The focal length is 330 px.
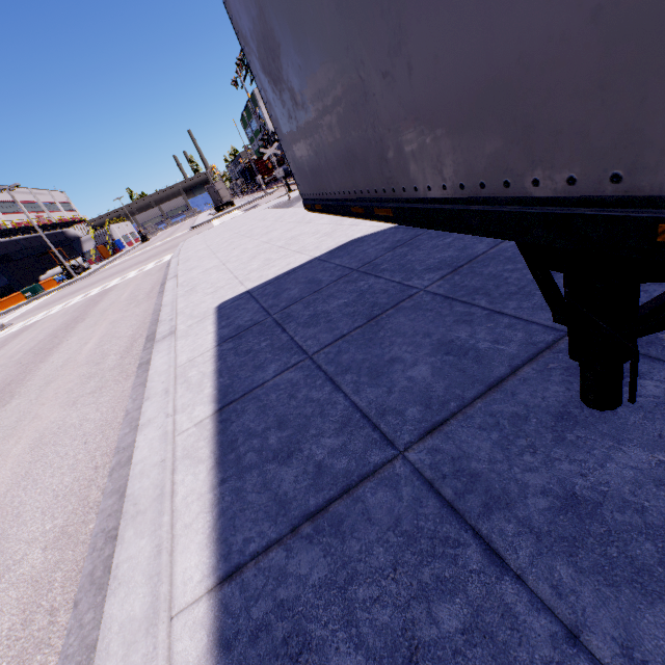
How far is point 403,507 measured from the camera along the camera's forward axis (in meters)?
1.46

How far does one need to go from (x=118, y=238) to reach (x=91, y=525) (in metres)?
76.1

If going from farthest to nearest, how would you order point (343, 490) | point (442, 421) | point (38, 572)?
point (38, 572) > point (442, 421) > point (343, 490)

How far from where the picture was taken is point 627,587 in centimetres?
100

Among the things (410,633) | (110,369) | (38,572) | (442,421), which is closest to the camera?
(410,633)

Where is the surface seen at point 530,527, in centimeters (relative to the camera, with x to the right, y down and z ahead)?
(73, 72, 123)

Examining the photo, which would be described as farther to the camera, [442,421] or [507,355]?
[507,355]

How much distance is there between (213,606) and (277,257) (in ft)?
19.9

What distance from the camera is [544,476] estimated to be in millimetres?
1356

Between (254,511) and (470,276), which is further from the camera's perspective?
(470,276)

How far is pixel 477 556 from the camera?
47.7 inches

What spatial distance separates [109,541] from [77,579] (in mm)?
263

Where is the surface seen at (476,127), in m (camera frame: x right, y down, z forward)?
(0.50, -0.72, 1.17)

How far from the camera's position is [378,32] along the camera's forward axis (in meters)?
1.39

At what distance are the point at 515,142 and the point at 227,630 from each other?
6.74 feet

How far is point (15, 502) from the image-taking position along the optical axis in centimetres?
319

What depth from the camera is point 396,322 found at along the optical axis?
111 inches

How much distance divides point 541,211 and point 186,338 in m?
4.45

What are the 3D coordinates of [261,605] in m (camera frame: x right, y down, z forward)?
(-0.29, 1.10, 1.34)

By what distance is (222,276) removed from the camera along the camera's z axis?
718cm

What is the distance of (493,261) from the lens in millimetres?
3119

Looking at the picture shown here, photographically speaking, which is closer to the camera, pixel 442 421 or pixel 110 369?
pixel 442 421

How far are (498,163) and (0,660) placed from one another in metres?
3.51
